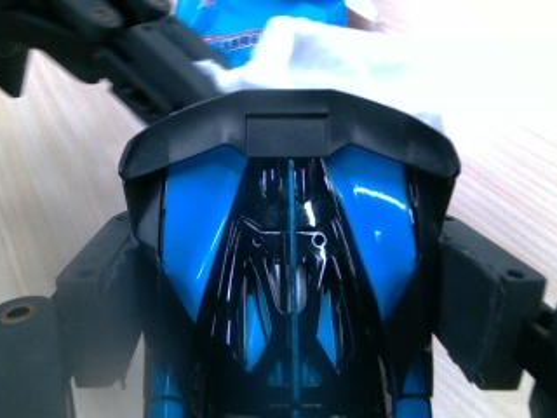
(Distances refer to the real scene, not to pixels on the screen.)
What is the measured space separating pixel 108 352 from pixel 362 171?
0.187ft

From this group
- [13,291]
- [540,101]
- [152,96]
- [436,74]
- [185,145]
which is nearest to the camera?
[185,145]

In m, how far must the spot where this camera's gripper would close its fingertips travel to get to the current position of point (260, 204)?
0.038

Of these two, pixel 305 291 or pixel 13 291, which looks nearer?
pixel 305 291

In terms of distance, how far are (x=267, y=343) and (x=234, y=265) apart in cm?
1.6

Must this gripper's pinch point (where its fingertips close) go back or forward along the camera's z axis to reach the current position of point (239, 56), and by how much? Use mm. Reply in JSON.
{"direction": "forward", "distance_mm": 122}

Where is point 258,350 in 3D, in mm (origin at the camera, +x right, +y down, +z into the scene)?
(-4, 27, 73)

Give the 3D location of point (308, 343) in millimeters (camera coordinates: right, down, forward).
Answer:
(6, 26, 73)

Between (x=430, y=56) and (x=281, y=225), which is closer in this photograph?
(x=281, y=225)

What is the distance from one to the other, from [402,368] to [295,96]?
0.054 meters

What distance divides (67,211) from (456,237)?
0.698ft

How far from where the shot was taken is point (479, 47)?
0.287 meters

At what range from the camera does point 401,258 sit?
7.4cm

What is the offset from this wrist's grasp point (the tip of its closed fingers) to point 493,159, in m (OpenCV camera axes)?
(0.121, -0.034, 0.109)

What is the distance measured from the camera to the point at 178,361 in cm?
6.9

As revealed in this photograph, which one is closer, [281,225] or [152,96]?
[281,225]

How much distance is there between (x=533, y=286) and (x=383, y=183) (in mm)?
29

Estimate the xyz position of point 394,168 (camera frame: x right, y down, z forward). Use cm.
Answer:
(2.2, -0.8, 7.5)

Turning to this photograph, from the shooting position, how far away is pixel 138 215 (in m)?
0.074

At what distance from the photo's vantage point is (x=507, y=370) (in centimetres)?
7.0

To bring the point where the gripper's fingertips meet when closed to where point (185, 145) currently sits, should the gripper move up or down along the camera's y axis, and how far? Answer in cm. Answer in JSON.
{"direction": "up", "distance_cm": 1.9}

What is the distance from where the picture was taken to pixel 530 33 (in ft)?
0.958

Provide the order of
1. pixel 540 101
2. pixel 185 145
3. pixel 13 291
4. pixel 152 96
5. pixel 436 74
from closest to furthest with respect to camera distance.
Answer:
pixel 185 145
pixel 152 96
pixel 13 291
pixel 540 101
pixel 436 74

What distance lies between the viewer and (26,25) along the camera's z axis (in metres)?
0.095

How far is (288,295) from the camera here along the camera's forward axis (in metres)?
0.073

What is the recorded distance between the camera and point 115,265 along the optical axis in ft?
0.214
